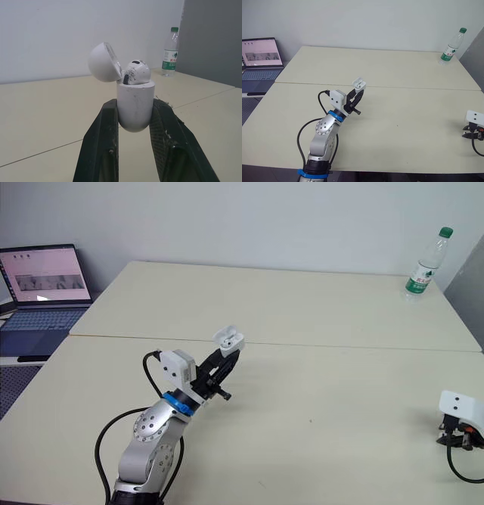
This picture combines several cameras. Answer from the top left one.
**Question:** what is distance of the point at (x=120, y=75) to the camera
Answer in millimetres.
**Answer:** 76 mm

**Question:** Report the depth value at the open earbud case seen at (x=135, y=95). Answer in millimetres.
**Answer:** 75 mm

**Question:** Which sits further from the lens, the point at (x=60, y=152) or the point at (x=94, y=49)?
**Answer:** the point at (x=60, y=152)

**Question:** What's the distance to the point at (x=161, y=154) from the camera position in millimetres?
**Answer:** 67 mm

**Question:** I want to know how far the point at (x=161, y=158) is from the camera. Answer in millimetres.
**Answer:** 66 mm

